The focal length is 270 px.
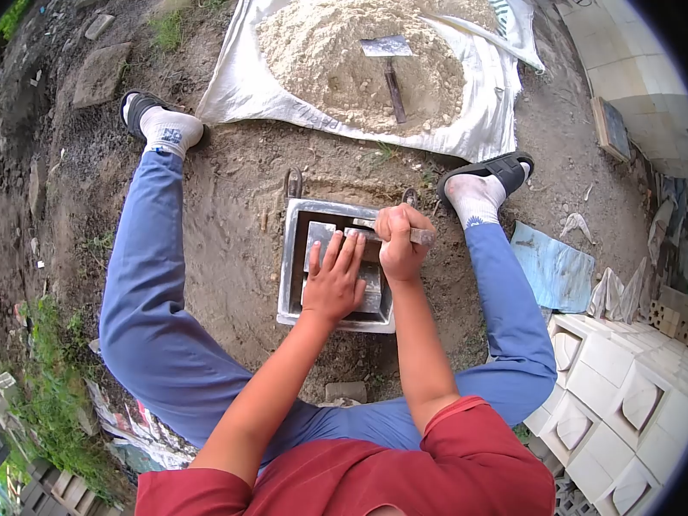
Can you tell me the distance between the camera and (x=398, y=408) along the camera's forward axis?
18.98 inches

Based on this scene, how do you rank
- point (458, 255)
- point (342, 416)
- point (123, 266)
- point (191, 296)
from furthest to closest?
point (458, 255)
point (191, 296)
point (342, 416)
point (123, 266)

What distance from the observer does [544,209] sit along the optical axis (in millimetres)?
680

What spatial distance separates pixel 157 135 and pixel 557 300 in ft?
4.060

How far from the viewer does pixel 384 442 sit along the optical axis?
40.1 centimetres

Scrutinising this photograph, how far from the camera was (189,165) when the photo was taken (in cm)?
53.4

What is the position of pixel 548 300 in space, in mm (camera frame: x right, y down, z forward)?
(697, 133, 690)

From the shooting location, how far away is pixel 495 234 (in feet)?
1.680

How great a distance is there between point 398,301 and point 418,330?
0.173 ft

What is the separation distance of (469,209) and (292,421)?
1.830ft

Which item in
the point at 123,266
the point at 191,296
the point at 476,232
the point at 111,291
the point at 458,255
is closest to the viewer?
the point at 111,291

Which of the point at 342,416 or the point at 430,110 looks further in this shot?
the point at 430,110

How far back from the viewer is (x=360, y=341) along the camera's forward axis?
663 millimetres

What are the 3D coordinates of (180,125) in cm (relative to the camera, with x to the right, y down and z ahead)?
(-34.0, -28.9, 43.4)

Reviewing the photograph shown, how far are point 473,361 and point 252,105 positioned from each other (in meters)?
0.952

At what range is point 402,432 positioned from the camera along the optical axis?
0.431 m

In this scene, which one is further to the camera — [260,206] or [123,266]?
[260,206]

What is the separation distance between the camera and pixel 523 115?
24.21 inches

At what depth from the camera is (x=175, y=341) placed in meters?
0.303

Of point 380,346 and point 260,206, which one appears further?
point 380,346

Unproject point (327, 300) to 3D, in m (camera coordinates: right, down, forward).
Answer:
(-0.028, 0.075, 0.458)

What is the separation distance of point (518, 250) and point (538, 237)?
3.99 inches

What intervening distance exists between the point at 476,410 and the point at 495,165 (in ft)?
1.771
